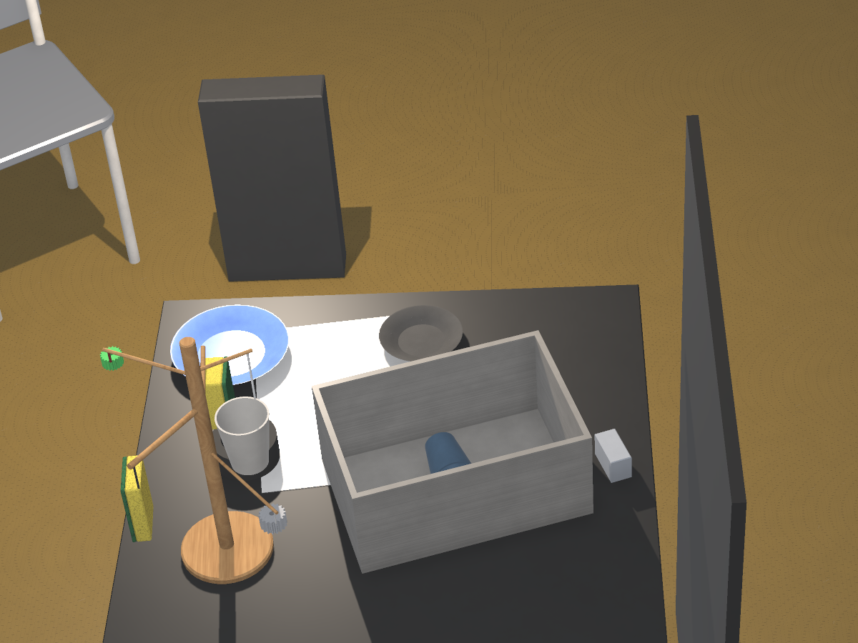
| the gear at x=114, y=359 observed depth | 10.0 ft. |
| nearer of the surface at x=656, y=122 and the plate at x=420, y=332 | The plate at x=420, y=332. |
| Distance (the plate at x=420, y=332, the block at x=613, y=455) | 1.6 ft. |
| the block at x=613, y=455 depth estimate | 10.8 ft. |
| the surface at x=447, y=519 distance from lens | 10.4 ft. |
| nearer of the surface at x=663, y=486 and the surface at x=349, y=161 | The surface at x=663, y=486. |
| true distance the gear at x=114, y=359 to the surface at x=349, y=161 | 8.3 ft. |
